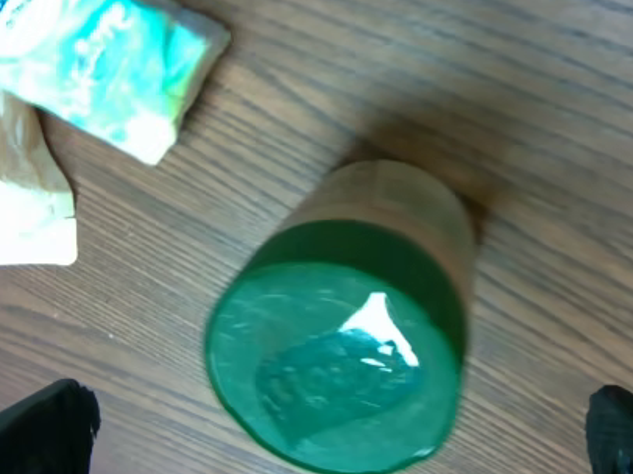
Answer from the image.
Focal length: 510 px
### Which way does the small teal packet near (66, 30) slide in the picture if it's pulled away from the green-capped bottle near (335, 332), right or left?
Left.

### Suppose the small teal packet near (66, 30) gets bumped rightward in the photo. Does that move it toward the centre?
Yes.

